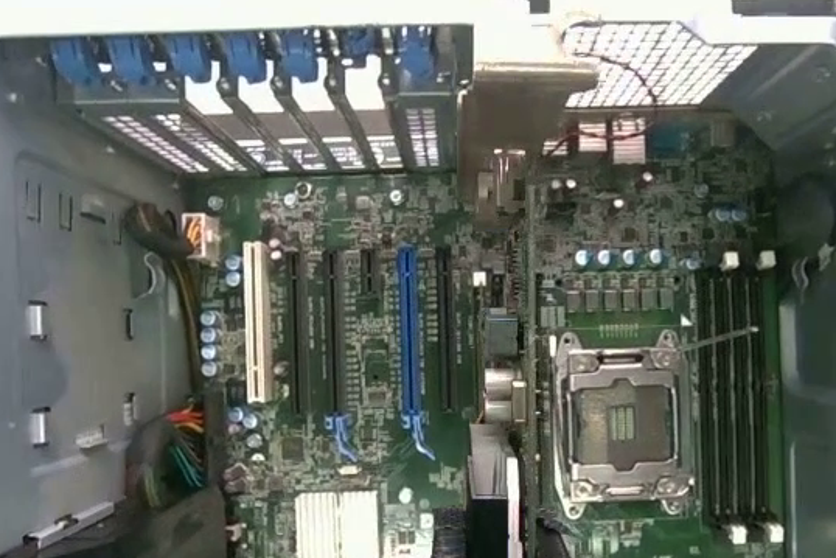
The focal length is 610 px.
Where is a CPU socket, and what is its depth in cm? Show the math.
Position in the image: (619, 400)
Edge pixels: (618, 348), (624, 499)
Apparent size = sqrt((624 - 618)**2 + (499 - 348)**2) = 151 px
Actual size ~ 8.3 cm
Depth = focal length * actual size / apparent size = 610 * 8.3 / 151 = 33.5 cm
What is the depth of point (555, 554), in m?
0.124
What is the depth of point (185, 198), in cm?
33.5
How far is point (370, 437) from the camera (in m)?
0.337
